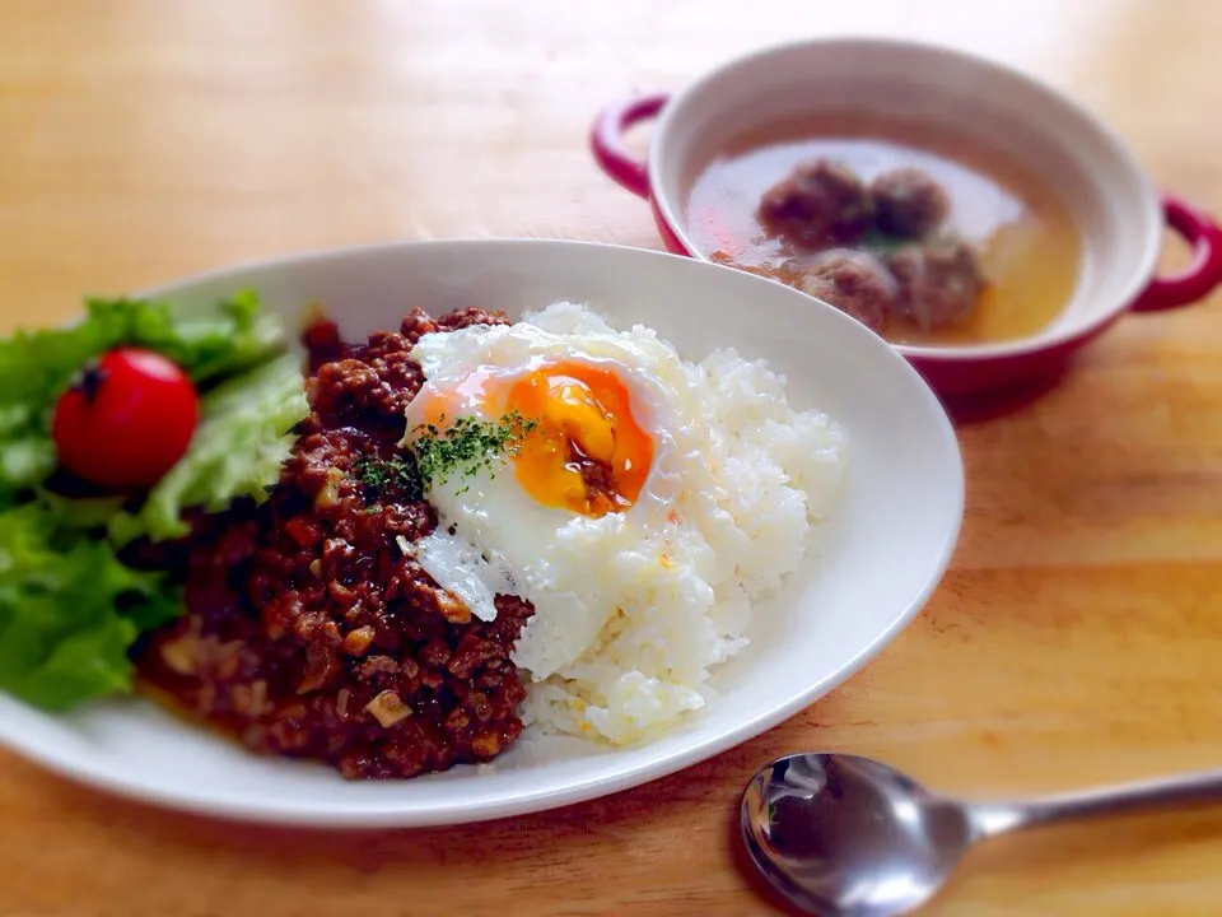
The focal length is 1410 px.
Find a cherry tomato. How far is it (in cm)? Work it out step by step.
Position in the image: (125, 419)
Opposite edges: (65, 468), (185, 373)
Apparent size = sqrt((185 - 65)^2 + (468 - 373)^2) = 153 px
Real size: about 2.7 cm
Depth = focal length * real size / apparent size = 1410 * 2.7 / 153 = 24.9 cm
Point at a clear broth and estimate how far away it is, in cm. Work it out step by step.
Position in the image: (955, 162)
Opposite edges: (707, 166), (1081, 257)
Apparent size = sqrt((1081 - 707)^2 + (257 - 166)^2) = 385 px
Real size: about 10.5 cm
Depth = focal length * real size / apparent size = 1410 * 10.5 / 385 = 38.5 cm
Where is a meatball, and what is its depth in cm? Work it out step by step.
Position in the image: (817, 205)
Opposite edges: (759, 210), (870, 200)
Apparent size = sqrt((870 - 759)^2 + (210 - 200)^2) = 111 px
Real size: about 2.9 cm
Depth = focal length * real size / apparent size = 1410 * 2.9 / 111 = 36.8 cm
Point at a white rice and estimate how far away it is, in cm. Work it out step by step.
Position in the image: (682, 555)
Opposite edges: (575, 731), (766, 368)
Apparent size = sqrt((766 - 575)^2 + (731 - 368)^2) = 410 px
Real size: about 8.8 cm
Depth = focal length * real size / apparent size = 1410 * 8.8 / 410 = 30.3 cm
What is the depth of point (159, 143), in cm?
37.4
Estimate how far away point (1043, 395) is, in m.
0.373
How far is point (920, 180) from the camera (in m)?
0.382
